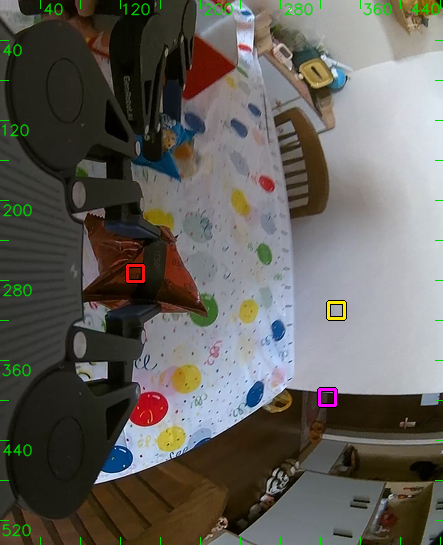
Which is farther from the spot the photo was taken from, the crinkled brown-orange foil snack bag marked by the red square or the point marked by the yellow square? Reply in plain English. The more distant is the point marked by the yellow square.
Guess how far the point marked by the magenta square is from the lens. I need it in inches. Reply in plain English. The camera is 94.1 inches from the point marked by the magenta square.
